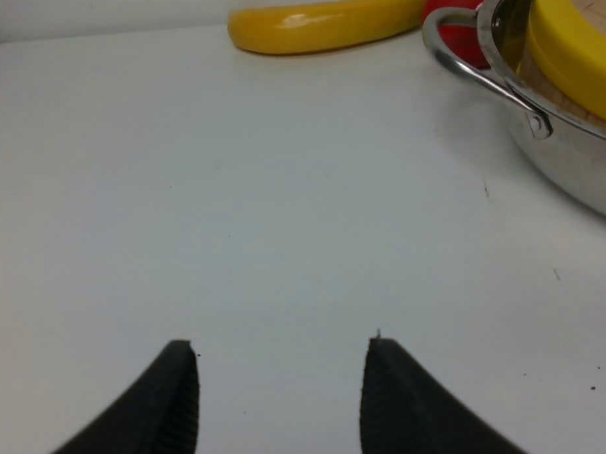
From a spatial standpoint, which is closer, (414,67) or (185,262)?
(185,262)

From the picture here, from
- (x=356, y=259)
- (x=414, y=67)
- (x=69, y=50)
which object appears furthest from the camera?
(x=69, y=50)

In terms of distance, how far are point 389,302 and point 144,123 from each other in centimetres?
23.8

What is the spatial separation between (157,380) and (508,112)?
28.1 cm

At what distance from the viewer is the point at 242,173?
0.379 meters

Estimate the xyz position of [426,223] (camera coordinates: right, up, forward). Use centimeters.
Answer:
(6.9, 0.2, 33.6)

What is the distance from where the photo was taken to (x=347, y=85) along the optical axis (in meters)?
0.450

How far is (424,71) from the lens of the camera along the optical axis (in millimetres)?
457

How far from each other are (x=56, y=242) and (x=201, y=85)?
0.606ft

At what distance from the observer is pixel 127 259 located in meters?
0.328

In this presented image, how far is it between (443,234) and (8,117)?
338 mm

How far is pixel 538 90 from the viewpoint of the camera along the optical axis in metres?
0.332

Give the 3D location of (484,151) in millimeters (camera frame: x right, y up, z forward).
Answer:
(113, 48, 381)

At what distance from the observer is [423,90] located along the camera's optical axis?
43.9cm

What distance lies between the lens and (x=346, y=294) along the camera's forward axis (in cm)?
30.1

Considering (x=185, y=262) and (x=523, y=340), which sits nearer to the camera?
(x=523, y=340)

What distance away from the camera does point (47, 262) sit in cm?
32.9
